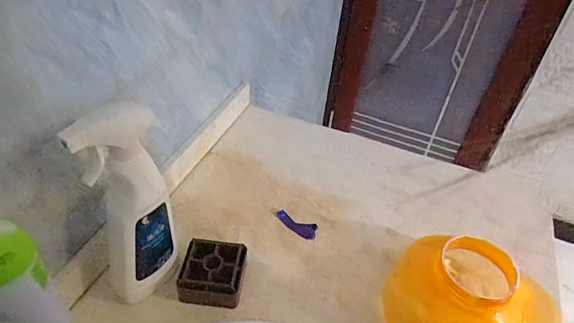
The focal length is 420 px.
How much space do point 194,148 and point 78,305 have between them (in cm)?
31.4

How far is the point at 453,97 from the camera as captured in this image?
1360 millimetres

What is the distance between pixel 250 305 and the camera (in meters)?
0.542

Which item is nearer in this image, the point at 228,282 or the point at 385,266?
the point at 228,282

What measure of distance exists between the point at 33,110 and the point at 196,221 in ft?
0.996

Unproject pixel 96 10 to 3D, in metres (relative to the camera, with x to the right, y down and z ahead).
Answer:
(-0.199, -0.157, 0.435)

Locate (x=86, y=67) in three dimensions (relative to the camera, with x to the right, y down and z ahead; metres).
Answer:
(-0.214, -0.100, 0.446)

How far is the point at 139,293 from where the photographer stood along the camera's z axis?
521mm

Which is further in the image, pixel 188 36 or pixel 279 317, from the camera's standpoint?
pixel 188 36

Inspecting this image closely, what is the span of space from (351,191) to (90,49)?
0.460 metres

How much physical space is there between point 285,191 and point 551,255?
43.4 cm

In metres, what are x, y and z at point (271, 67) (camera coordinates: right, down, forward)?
(-0.039, -0.237, 1.056)

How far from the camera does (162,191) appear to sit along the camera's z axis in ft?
1.571

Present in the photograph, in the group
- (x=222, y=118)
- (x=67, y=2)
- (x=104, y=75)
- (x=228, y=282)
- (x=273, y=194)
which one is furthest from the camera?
(x=222, y=118)

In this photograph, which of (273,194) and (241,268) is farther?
(273,194)

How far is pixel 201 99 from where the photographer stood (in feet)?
2.383

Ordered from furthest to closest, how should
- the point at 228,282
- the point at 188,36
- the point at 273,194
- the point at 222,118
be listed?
the point at 222,118 > the point at 273,194 > the point at 188,36 > the point at 228,282

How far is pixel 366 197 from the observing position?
722mm

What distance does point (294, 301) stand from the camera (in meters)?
0.557

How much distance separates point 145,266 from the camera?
50.3cm

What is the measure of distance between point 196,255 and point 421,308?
0.969 ft

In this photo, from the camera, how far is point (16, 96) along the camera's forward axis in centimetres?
37.7

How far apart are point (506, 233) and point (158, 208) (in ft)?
1.807
